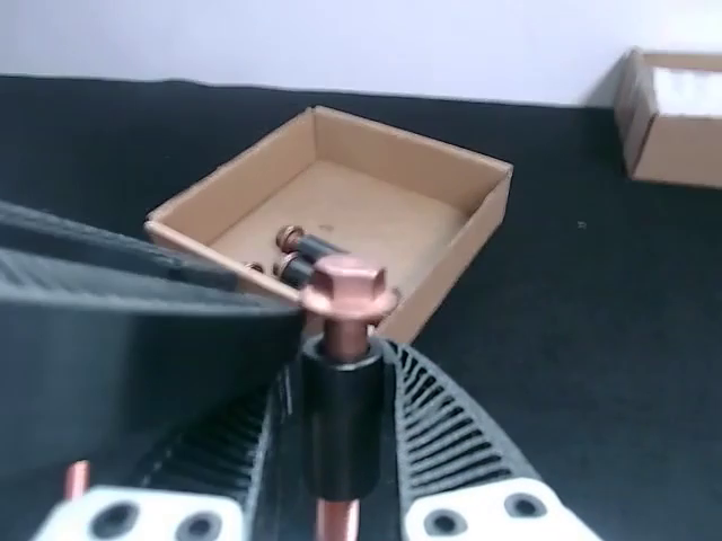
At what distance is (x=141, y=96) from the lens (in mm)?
571

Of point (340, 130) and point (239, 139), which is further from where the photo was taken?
point (239, 139)

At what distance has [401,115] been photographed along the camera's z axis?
0.491 m

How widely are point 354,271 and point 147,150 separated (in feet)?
1.401

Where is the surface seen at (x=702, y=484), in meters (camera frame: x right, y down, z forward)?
(0.147, 0.094, 0.215)

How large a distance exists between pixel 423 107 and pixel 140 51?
0.296m

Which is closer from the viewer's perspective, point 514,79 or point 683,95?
point 683,95

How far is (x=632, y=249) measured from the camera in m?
0.325

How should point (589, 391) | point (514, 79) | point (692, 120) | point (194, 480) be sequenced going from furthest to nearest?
point (514, 79) → point (692, 120) → point (589, 391) → point (194, 480)

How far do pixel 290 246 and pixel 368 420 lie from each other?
0.221 meters

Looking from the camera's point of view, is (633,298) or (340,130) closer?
(633,298)

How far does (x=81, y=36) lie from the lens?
1.756 ft

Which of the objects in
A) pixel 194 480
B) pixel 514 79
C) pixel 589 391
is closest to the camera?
pixel 194 480

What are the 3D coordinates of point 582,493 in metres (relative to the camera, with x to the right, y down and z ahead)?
(0.096, 0.097, 0.217)

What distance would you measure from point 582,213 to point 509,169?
0.077 metres

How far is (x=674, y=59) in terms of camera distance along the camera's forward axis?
40.4 centimetres

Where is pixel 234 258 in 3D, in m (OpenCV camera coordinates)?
(-0.081, -0.003, 0.341)

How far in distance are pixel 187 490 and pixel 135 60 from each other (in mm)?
557

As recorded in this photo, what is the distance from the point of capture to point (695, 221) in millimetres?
341

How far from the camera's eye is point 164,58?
52.8 cm

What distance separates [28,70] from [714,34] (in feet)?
2.218

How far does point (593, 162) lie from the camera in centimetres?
40.4

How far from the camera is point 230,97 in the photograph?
55.4 centimetres
